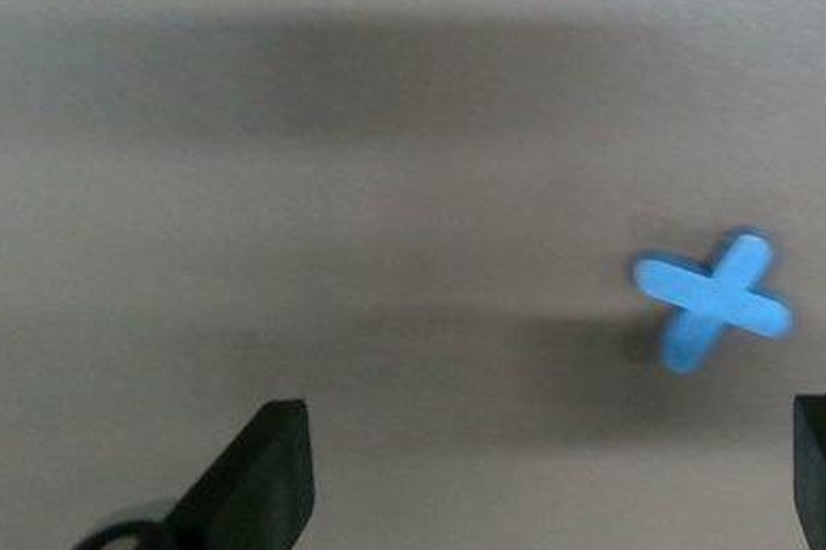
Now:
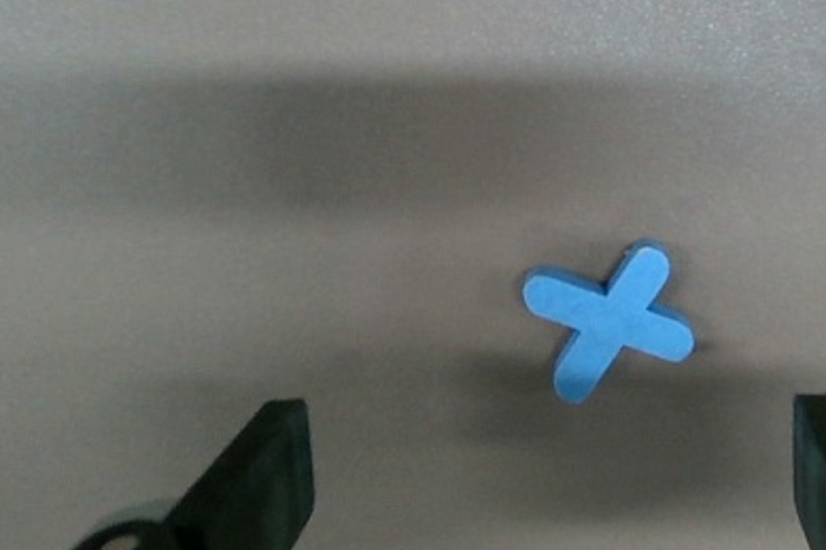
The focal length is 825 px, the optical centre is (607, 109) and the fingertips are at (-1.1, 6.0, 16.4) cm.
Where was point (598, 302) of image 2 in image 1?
[703, 283]
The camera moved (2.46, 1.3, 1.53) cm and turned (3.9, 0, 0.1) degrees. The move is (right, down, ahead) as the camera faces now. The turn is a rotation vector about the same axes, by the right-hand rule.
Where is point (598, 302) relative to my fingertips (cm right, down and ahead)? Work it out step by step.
Same point in image 1: (703, 283)
Lens distortion: small
Corrected for the turn = (703, 283) rotated by (-3.9, 0, -0.1) degrees = (705, 342)
Shift in x = 705 - 598 = 107 px
Pixels from centre = 705 - 607 = 98 px
Depth = (focal length * move right - pixels from centre * move ahead) / shift = (825 * 2.46 - 98 * 1.53) / 107 = (2029.5 - 149.94) / 107 = 1879.56 / 107 = 17.6 cm
Right of the camera = (x - centre x) * depth / focal length = (598 - 607) * 17.6 / 825 = -0.2 cm
Down from the camera = (y - centre y) * depth / focal length = (302 - 109) * 17.6 / 825 = 4.1 cm
From the fingertips = (right, down, depth) - fingertips = (-0.2, 4.1, 17.6) - (-1.1, 6.0, 16.4) = (0.9, -1.9, 1.2) cm
Between the fingers? maybe
